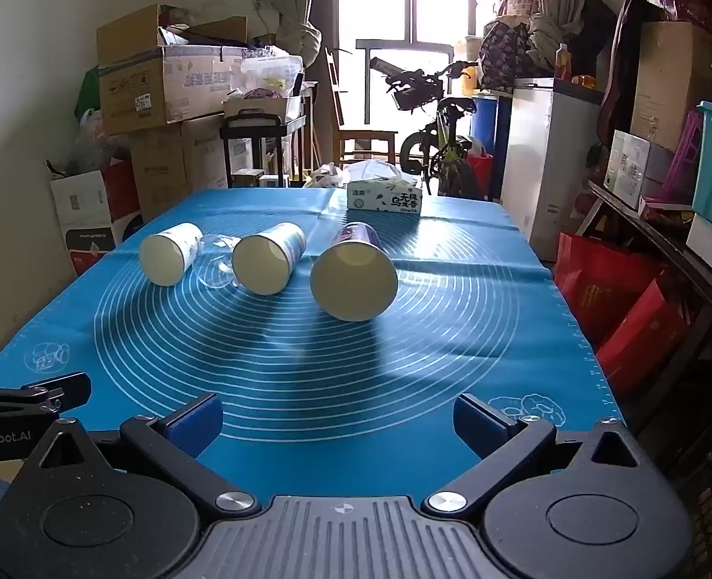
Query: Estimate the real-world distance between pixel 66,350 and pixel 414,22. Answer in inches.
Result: 128.8 inches or so.
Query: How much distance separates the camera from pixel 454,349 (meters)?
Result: Its depth is about 0.318 meters.
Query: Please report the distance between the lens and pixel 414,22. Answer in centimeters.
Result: That's 242.6 centimeters.
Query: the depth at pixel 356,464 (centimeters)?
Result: It's about 21.7 centimeters away.
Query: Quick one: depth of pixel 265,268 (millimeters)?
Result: About 376 millimeters from the camera.
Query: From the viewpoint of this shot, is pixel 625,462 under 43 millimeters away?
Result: No.
